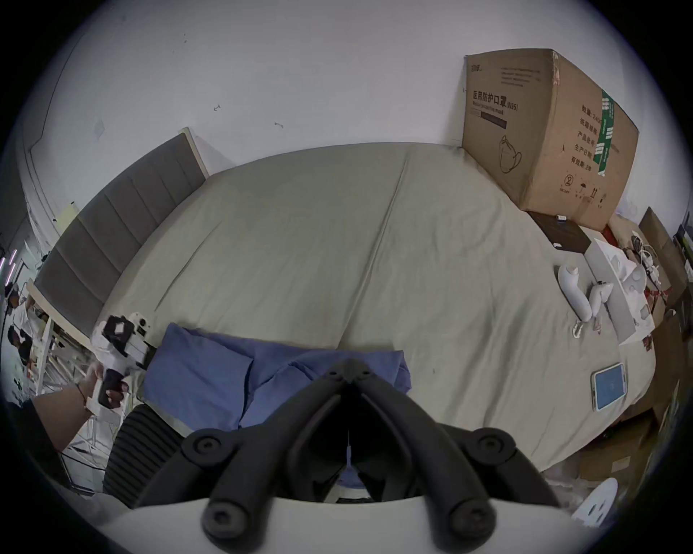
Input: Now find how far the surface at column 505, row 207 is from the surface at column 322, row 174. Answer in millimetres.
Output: Approximately 583 mm
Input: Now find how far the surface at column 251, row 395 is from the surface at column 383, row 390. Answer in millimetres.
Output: Approximately 240 mm
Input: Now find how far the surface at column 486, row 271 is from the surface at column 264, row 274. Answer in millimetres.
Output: Approximately 413 mm
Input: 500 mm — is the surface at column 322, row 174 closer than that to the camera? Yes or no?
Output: No
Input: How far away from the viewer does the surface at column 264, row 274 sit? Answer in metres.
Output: Approximately 0.373 m
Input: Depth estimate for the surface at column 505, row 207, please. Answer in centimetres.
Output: Approximately 43.4 cm
